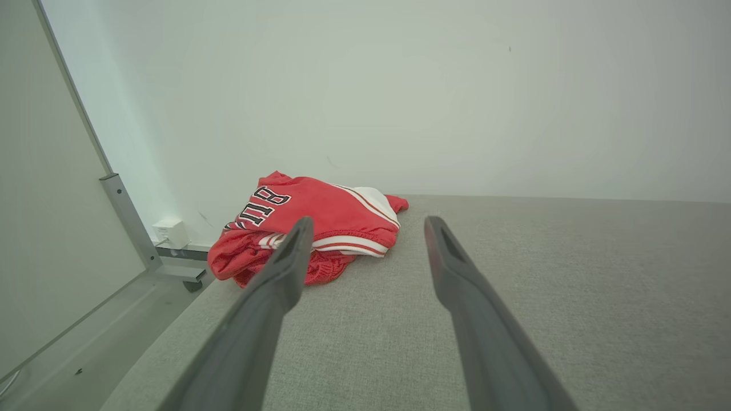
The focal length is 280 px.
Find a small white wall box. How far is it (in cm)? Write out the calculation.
Pixel: (168, 227)
Edge pixels: (166, 219), (176, 248)
Apparent span = sqrt((176 - 166)**2 + (248 - 219)**2) = 31 px
True span ~ 10.0 cm
Distance from the camera = focal length * true span / apparent span = 280 * 10.0 / 31 = 90.3 cm
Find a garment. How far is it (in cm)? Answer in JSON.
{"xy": [351, 212], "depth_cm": 33.3}
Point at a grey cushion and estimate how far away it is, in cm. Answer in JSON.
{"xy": [605, 269], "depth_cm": 28.1}
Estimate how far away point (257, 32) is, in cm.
60.5
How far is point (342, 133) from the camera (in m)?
0.661
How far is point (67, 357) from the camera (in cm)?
63.2
